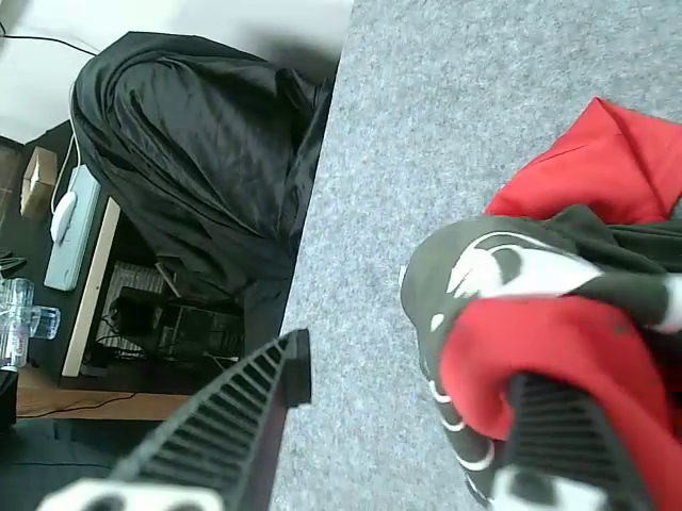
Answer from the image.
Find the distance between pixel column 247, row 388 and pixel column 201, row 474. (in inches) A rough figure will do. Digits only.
1
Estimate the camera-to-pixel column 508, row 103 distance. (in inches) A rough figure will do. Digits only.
12
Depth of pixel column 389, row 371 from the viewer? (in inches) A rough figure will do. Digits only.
13
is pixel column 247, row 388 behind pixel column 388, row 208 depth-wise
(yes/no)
no
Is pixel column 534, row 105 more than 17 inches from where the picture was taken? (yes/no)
no
